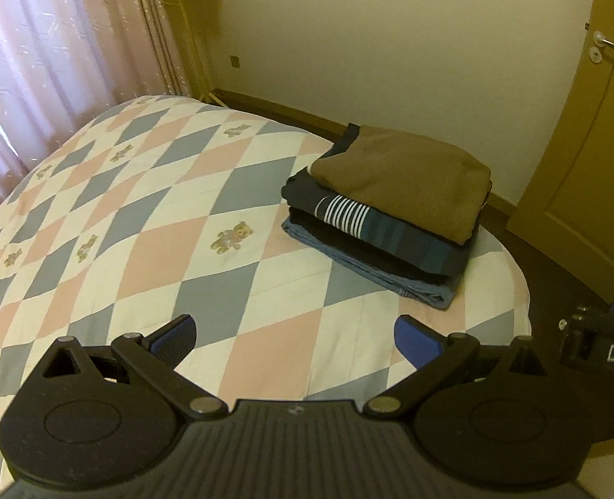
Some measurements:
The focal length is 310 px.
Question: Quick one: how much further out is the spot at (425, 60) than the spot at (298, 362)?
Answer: 638 mm.

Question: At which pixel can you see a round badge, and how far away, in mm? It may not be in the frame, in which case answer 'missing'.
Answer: missing

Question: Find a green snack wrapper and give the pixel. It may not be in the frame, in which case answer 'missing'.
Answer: missing

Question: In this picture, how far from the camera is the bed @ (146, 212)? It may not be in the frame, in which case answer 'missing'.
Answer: Looks like 613 mm.

